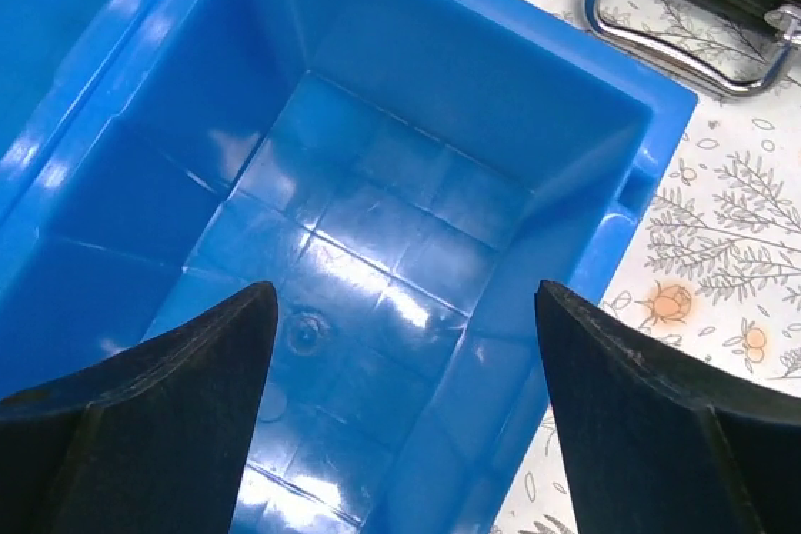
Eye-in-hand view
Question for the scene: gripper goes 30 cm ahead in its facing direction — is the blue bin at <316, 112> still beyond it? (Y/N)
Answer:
N.
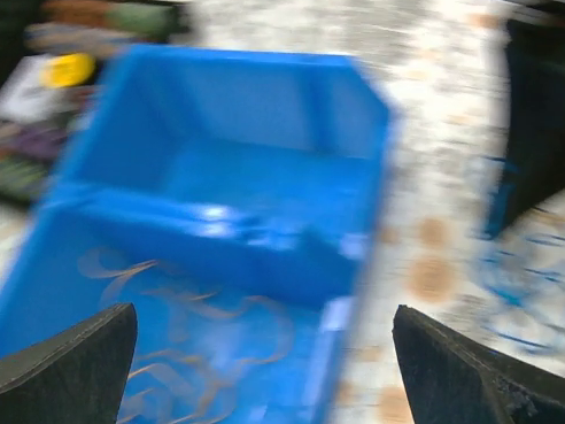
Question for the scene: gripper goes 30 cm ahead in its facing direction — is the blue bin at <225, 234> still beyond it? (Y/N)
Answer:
N.
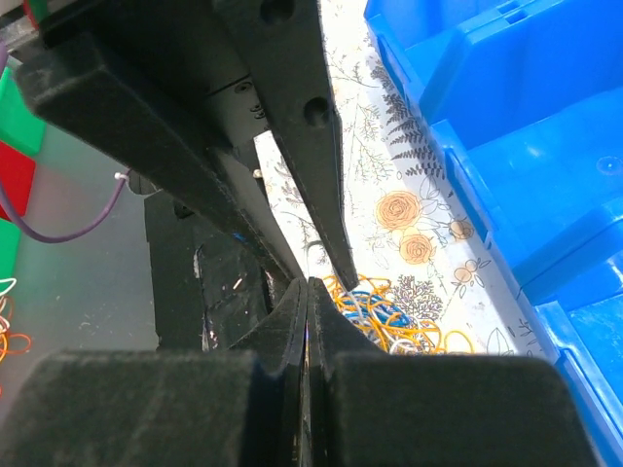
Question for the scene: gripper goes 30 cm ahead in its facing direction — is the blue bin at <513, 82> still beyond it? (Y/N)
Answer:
N.
